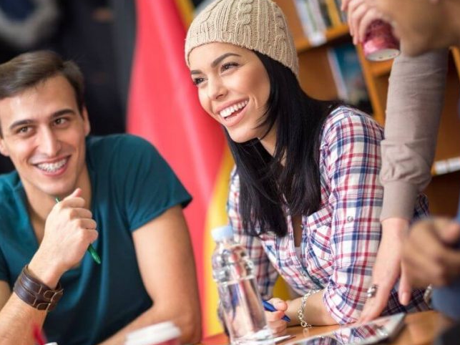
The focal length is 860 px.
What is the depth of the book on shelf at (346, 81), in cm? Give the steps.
Endpoints: (347, 42), (366, 112)
True span ~ 31.2 cm
Span in pixels = sqrt((366 - 347)**2 + (112 - 42)**2) = 73 px
Depth = focal length * true span / span in pixels = 860 * 31.2 / 73 = 367.6 cm
